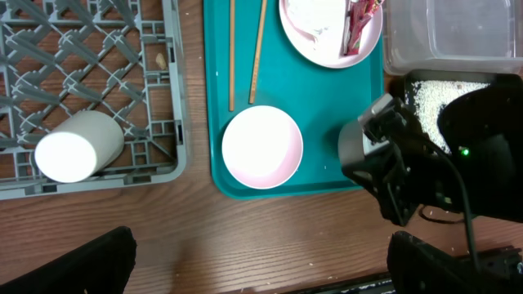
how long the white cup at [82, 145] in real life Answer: 4.0 inches
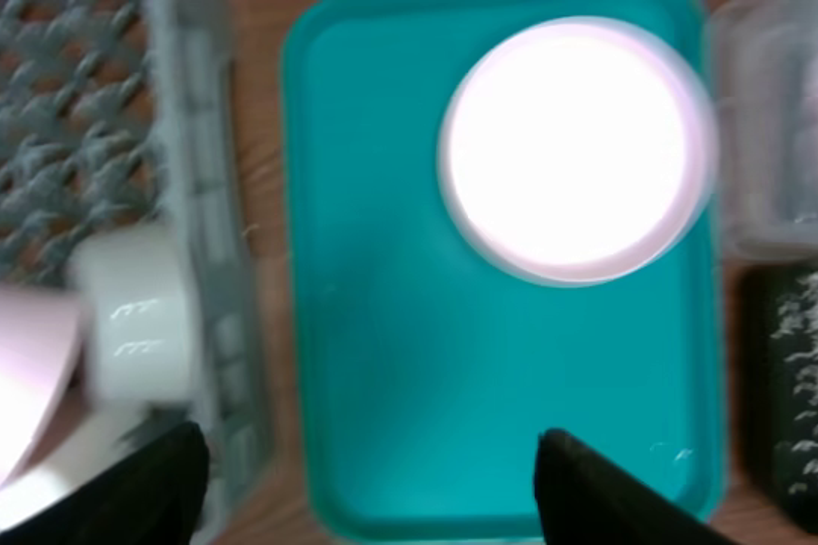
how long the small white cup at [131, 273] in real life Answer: 3.9 inches
